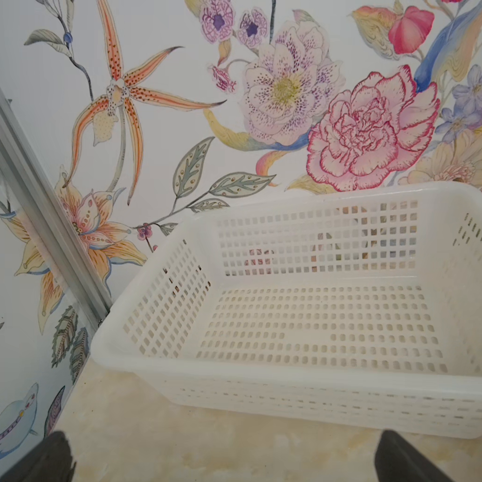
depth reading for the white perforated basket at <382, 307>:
36.3 centimeters
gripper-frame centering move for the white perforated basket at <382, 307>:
Right 18.3 centimeters and down 11.0 centimeters
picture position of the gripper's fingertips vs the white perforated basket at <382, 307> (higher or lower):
Lower
